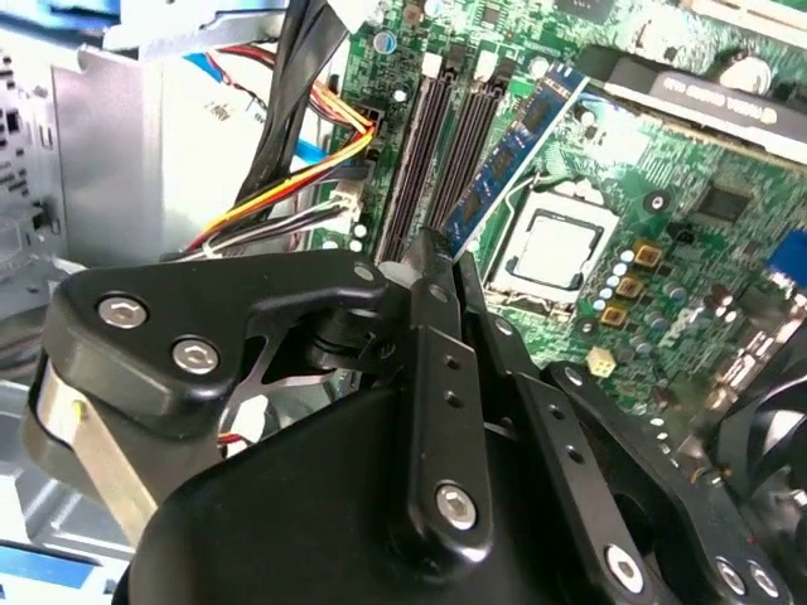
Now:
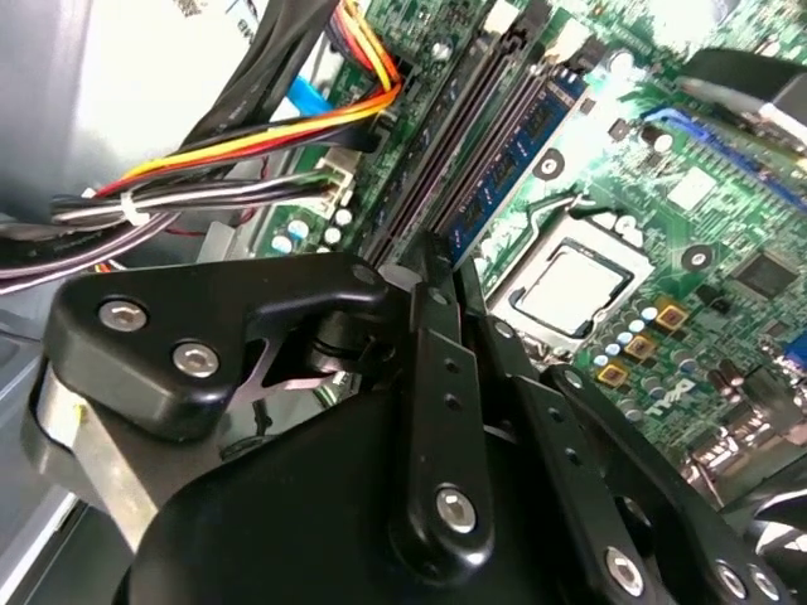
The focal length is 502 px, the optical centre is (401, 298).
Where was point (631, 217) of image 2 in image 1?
[586, 181]
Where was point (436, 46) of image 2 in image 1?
[396, 92]
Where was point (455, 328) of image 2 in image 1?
on the gripper
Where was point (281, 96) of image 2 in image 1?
[291, 155]
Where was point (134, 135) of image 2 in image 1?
[204, 204]
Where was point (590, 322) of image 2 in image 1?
[580, 274]
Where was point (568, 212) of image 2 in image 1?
[532, 188]
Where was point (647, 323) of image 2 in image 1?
[630, 265]
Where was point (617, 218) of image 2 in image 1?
[575, 184]
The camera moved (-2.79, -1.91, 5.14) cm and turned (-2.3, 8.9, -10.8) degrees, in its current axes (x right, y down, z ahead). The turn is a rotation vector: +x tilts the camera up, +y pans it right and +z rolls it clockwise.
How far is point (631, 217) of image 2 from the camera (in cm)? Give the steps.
Match in image 1: (586, 181)
Lens distortion: small
With the camera's turn undone = (586, 181) rotated by (2.3, -8.9, 10.8) degrees = (523, 194)
Disparity in x = 523 - 631 = -108 px
Pixels from centre = 523 - 401 = 122 px
Depth = (focal length * move right - pixels from centre * move ahead) / disparity = (502 * (-2.79) - 122 * 5.14) / (-108) = (-1400.58 - 627.08) / (-108) = -2027.66 / (-108) = 18.8 cm
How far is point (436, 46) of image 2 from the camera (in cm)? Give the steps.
Match in image 1: (396, 92)
Lens distortion: small
With the camera's turn undone = (396, 92) rotated by (2.3, -8.9, 10.8) degrees = (359, 62)
Disparity in x = 359 - 436 = -77 px
Pixels from centre = 359 - 401 = -42 px
Depth = (focal length * move right - pixels from centre * move ahead) / disparity = (502 * (-2.79) - (-42) * 5.14) / (-77) = (-1400.58 - (-215.88)) / (-77) = -1184.7 / (-77) = 15.4 cm
